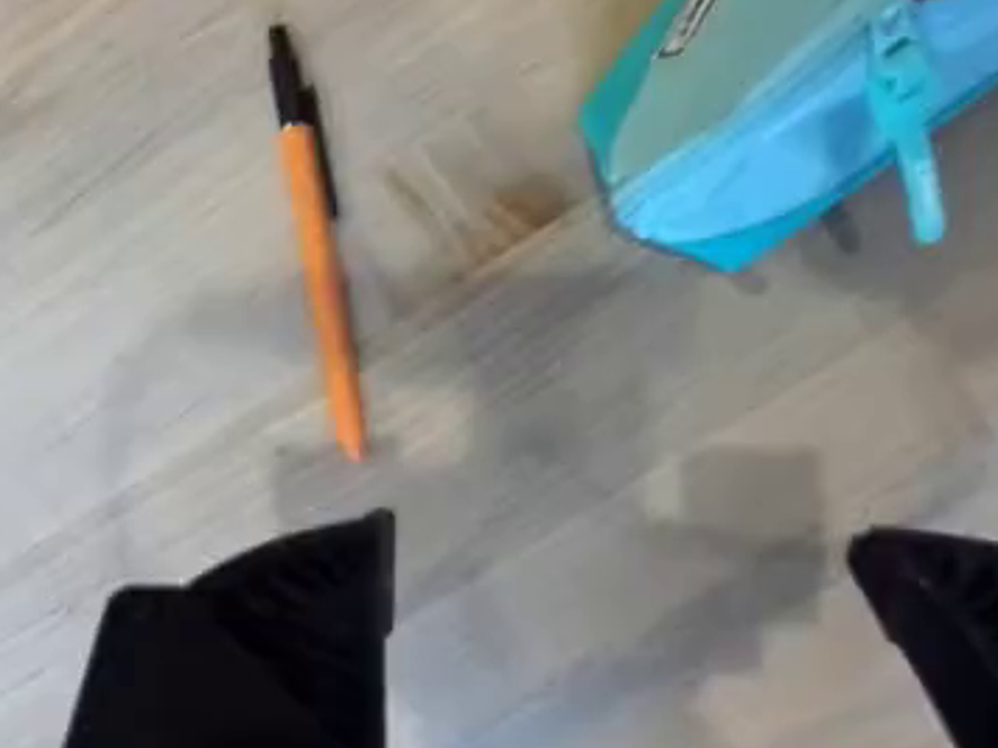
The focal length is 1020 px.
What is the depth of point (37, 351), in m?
0.356
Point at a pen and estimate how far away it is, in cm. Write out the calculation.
Position in the image: (320, 278)
Opposite edges: (278, 23), (358, 458)
Span in pixels = √((358 - 278)² + (458 - 23)²) = 442 px
Physical span ≈ 14.8 cm
Distance = focal length · physical span / span in pixels = 1020 · 14.8 / 442 = 34.2 cm
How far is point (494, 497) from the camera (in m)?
0.357
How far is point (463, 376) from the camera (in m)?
0.354
